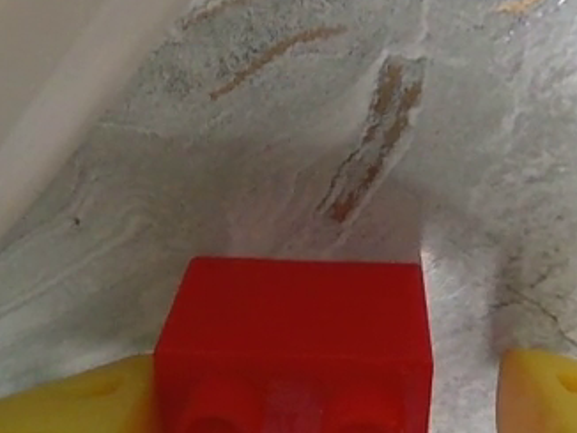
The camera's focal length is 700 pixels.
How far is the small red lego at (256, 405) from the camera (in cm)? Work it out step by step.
True span ≈ 3.1 cm
Opposite edges: (160, 405), (429, 405)
Span in the image = 429 - 160 = 269 px
Distance from the camera = focal length × true span / span in the image = 700 × 3.1 / 269 = 8.1 cm
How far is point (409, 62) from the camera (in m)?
0.082
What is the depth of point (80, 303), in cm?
9.9
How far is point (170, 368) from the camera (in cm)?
7.8
